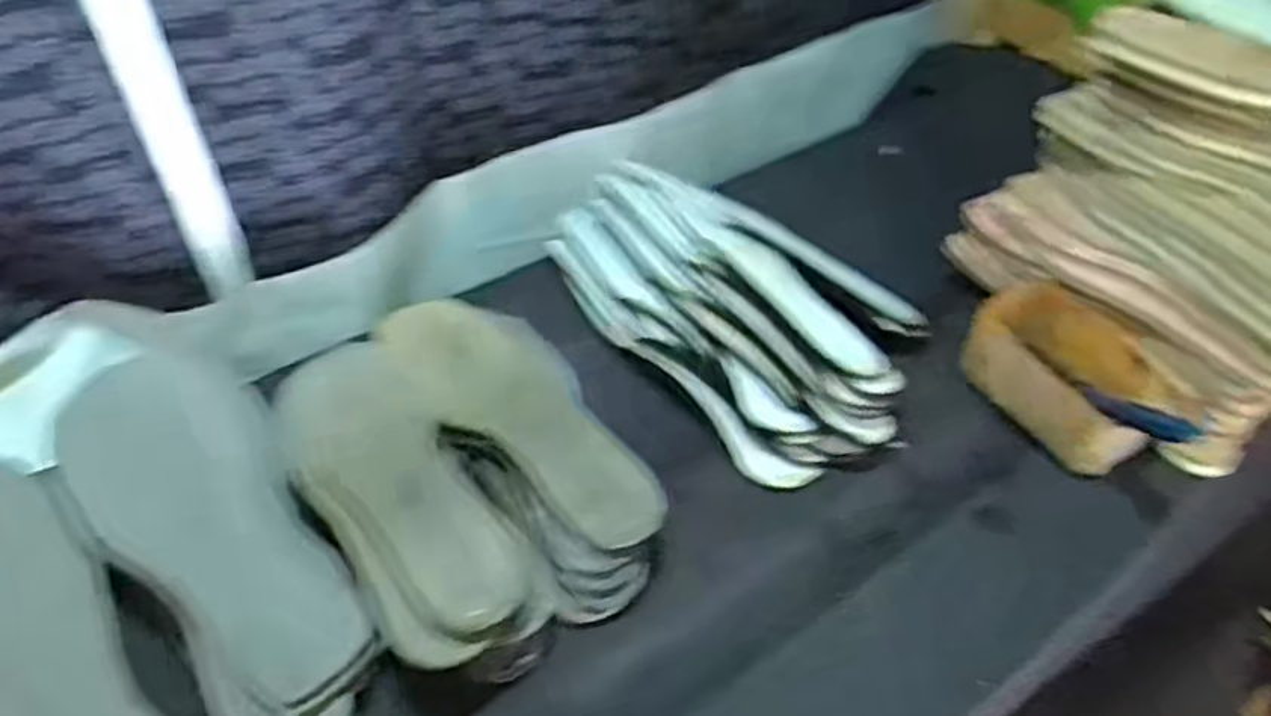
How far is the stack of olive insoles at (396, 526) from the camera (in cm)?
55.7
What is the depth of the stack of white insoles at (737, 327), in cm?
70.3
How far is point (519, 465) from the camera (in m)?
0.580
